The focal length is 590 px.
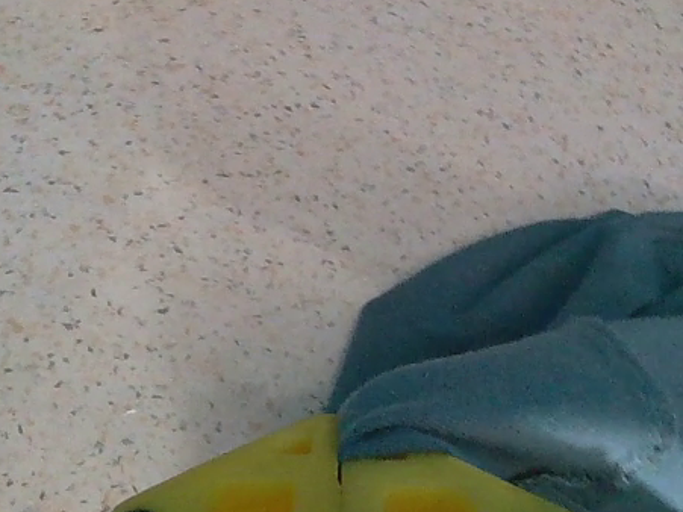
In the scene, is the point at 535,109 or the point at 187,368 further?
the point at 535,109

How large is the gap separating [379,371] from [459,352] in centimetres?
3.4

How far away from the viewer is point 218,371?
0.236 meters

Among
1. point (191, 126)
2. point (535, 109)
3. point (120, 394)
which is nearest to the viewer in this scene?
point (120, 394)

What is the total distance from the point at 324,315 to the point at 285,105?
0.322 ft

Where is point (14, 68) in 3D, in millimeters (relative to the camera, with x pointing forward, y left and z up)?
(250, 142, 81)

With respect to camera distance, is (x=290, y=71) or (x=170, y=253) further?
(x=290, y=71)

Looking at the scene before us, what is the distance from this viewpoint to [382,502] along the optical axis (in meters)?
0.070

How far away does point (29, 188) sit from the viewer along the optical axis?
0.784 ft

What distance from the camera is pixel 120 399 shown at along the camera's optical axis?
0.226m

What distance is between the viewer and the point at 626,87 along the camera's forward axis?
0.306 m

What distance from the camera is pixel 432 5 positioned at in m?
0.297

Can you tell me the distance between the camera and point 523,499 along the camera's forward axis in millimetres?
67

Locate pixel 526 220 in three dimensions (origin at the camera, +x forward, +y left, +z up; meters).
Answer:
(0.277, -0.086, 0.017)

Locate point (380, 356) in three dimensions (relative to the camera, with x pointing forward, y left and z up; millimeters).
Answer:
(243, -16, -41)

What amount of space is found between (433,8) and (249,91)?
10.7 centimetres

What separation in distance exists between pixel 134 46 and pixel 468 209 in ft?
0.558

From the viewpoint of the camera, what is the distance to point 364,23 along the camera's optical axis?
0.287 meters

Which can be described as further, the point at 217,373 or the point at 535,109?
the point at 535,109

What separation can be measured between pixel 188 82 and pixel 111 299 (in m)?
0.102

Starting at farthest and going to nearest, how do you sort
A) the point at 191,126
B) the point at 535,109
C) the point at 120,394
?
1. the point at 535,109
2. the point at 191,126
3. the point at 120,394

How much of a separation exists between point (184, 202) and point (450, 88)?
5.48 inches

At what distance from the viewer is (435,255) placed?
26.4cm
